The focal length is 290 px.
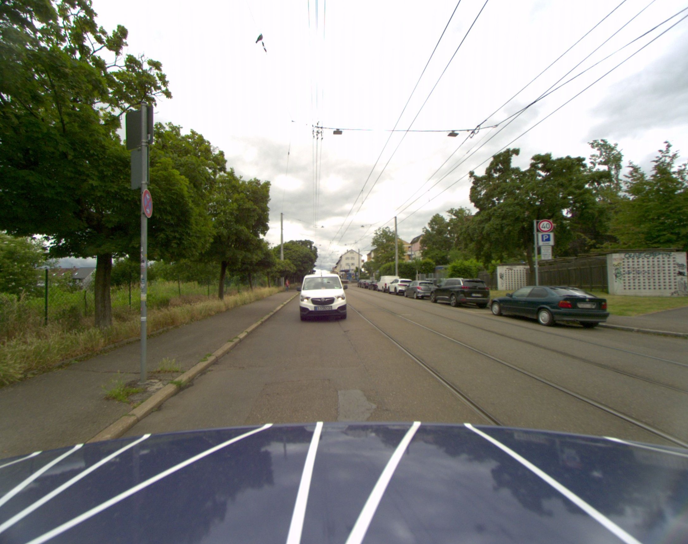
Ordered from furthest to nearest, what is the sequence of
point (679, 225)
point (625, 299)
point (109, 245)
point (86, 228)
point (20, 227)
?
point (679, 225), point (625, 299), point (109, 245), point (86, 228), point (20, 227)

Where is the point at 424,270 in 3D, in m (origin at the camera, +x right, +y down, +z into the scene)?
(11.39, -0.22, 42.77)

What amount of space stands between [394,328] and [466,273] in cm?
1843

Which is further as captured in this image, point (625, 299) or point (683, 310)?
point (625, 299)

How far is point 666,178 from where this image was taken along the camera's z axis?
23.9 meters

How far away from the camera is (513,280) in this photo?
2754 cm

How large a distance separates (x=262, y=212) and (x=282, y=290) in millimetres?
22112

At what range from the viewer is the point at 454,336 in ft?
30.3

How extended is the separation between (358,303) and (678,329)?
48.8 ft

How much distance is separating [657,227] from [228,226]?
33386 mm

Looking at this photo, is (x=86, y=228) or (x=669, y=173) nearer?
(x=86, y=228)

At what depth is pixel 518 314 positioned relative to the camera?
11.7 m

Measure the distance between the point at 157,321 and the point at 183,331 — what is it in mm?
928

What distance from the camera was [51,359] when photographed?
4.27m

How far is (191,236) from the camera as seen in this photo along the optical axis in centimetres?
674

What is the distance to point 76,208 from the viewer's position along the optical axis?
5.35 m

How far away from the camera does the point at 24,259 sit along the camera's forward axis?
518 inches

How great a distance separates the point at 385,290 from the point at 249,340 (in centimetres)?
2628

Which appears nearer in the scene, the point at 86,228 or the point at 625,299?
the point at 86,228

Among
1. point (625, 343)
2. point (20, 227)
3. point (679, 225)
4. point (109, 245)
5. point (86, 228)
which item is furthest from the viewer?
point (679, 225)

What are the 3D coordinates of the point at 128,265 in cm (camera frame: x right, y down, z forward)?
(-639, -18, 798)

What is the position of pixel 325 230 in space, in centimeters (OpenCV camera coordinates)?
(-305, -608, 4257)

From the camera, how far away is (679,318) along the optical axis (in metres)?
11.7
